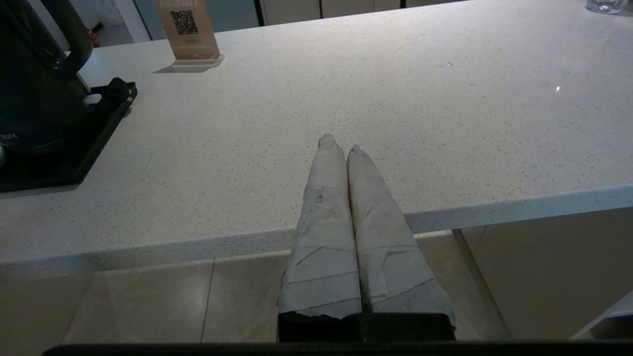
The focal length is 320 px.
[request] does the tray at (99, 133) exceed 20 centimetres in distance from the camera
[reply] Yep
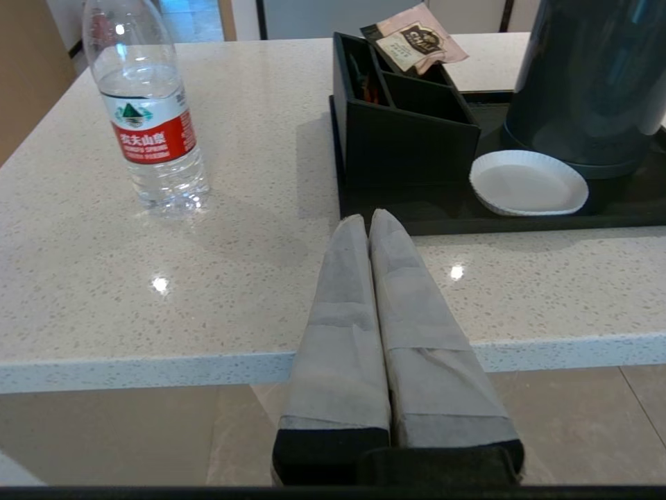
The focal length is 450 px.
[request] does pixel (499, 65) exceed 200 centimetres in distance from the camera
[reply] Nope
